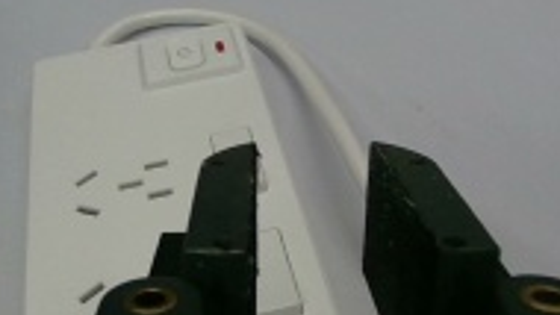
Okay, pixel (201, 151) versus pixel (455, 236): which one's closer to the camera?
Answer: pixel (455, 236)
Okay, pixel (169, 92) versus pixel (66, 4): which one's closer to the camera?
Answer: pixel (169, 92)
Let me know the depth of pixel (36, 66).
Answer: 0.247 m
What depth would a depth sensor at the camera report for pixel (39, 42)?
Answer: 0.296 m
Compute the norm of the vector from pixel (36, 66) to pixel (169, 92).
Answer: 0.059 m
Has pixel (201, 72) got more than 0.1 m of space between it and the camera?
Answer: yes
